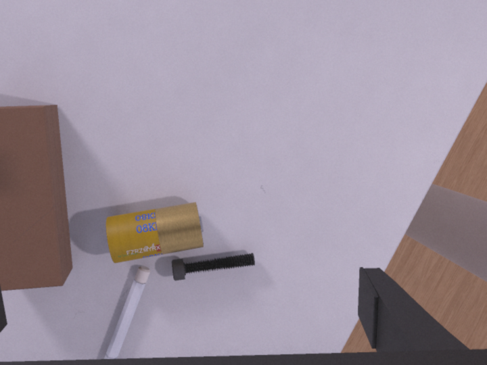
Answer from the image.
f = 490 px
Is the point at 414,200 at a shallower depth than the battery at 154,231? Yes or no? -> No
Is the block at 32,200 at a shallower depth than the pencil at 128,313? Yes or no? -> Yes
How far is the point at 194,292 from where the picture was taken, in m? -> 0.299 m
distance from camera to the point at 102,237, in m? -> 0.285 m
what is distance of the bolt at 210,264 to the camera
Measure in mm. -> 288 mm
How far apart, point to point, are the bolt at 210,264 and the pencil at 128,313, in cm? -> 5.6 cm
